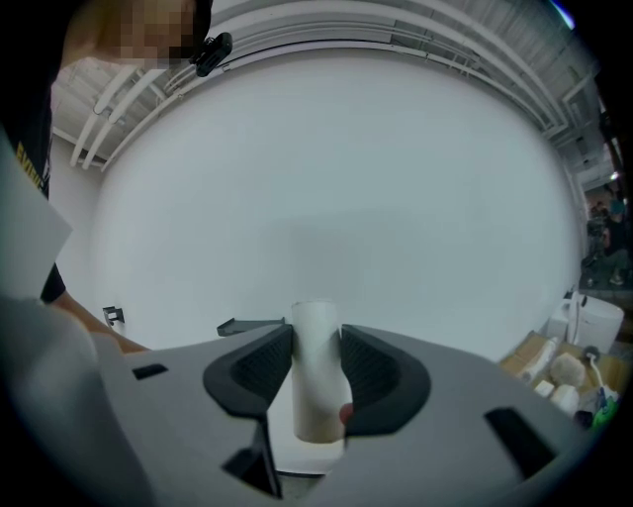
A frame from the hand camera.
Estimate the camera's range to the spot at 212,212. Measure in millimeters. 431 mm.
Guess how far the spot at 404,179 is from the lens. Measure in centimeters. 39.2 cm.
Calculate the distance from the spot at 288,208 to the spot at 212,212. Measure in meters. 0.270 m.
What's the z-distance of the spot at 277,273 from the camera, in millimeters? 398 mm.
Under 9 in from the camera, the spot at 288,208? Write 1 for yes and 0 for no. 0
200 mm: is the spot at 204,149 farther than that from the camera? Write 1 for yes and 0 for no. 1
